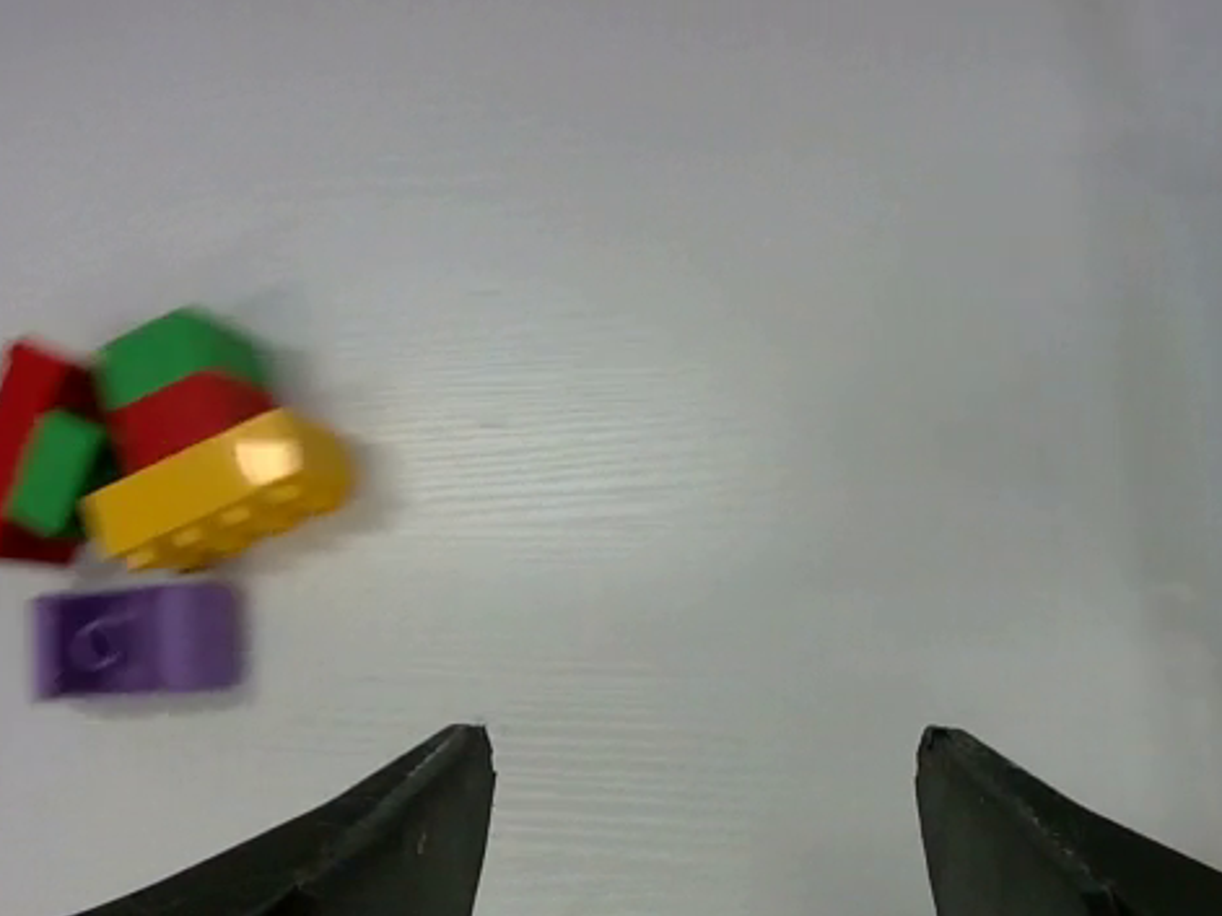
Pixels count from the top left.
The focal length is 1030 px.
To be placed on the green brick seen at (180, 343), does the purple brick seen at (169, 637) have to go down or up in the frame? up
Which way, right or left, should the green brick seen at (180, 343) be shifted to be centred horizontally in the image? right
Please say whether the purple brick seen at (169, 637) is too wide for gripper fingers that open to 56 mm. no
